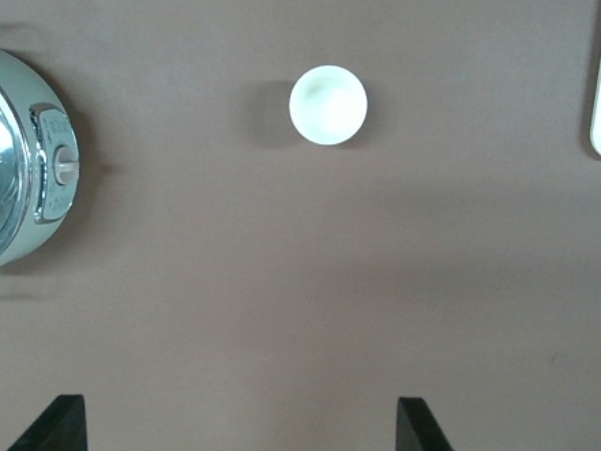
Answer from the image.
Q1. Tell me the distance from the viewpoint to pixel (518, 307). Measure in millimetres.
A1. 664

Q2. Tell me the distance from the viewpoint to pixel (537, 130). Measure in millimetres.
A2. 624

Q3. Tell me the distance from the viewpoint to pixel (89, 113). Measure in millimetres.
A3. 601

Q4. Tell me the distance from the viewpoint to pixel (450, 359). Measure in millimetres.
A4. 673

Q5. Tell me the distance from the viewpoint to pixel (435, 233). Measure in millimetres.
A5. 642

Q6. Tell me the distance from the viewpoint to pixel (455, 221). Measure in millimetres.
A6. 640

